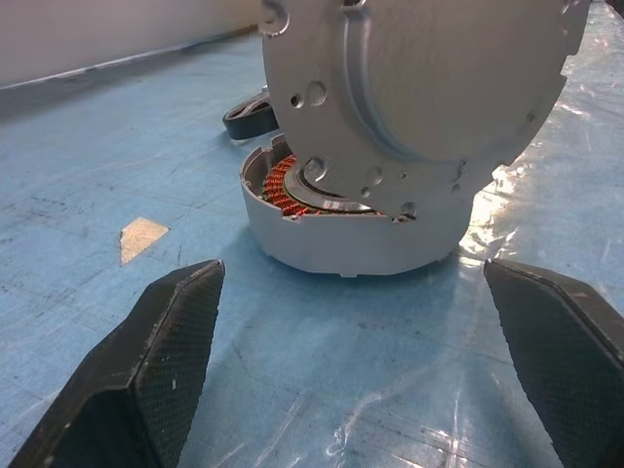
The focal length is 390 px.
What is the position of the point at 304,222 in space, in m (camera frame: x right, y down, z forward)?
(-0.002, -0.004, 0.123)

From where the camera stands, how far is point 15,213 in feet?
0.701

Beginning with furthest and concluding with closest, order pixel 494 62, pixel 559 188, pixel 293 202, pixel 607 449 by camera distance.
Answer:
pixel 559 188 > pixel 293 202 > pixel 494 62 > pixel 607 449

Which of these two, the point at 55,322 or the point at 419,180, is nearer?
the point at 419,180

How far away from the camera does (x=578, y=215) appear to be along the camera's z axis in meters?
0.171

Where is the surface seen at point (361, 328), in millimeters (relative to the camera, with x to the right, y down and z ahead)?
(16, 30, 126)

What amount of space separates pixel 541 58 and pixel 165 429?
11.5 centimetres

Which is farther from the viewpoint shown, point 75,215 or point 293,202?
point 75,215

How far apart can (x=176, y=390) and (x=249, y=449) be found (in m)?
0.037

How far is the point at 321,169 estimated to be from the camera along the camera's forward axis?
0.097 metres

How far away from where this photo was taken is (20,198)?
228 mm

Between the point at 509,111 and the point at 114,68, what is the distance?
0.634 metres

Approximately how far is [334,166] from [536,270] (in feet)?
0.176

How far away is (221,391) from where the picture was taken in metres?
0.111

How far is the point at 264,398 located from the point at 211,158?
17.9cm

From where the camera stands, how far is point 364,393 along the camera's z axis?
4.22 inches

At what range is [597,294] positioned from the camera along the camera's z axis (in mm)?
74

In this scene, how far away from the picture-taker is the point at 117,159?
265mm

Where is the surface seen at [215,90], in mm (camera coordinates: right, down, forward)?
(-103, -155, 411)

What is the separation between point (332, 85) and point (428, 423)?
0.286 feet

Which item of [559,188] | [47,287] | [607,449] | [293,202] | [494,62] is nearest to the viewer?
[607,449]

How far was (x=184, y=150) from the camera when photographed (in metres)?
0.266
